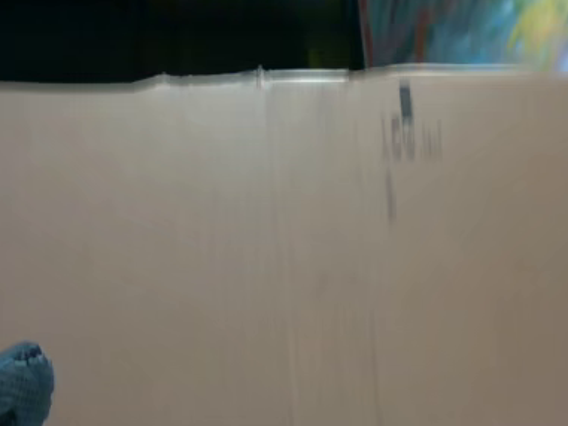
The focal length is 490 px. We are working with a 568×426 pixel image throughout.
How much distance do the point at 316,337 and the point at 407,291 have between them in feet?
0.53

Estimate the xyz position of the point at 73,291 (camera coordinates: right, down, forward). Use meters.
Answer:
(-0.289, 0.108, 0.681)

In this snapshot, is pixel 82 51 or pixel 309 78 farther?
pixel 82 51

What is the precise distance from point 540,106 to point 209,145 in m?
0.54

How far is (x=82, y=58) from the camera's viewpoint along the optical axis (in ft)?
6.66

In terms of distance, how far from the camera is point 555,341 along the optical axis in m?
0.81

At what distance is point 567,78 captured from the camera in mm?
773

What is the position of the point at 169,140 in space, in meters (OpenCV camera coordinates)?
(-0.161, -0.102, 0.688)

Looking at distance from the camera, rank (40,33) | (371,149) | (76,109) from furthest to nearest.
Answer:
(40,33) → (371,149) → (76,109)

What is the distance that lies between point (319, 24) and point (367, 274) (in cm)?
176.7

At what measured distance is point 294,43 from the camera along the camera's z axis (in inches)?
87.02

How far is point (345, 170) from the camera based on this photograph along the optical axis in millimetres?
726

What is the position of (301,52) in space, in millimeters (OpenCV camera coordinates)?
(84, -742, 2218)

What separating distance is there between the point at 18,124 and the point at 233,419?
51.5 centimetres

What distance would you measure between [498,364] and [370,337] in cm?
23.4

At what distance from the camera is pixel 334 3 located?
7.303 feet

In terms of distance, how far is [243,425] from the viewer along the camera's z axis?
730 mm

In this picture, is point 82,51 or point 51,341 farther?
point 82,51

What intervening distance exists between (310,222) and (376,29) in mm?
1722

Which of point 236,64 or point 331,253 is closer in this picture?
point 331,253

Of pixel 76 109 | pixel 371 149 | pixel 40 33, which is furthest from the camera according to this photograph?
pixel 40 33

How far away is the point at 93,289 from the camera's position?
68.6 cm

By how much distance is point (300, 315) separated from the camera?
736 millimetres
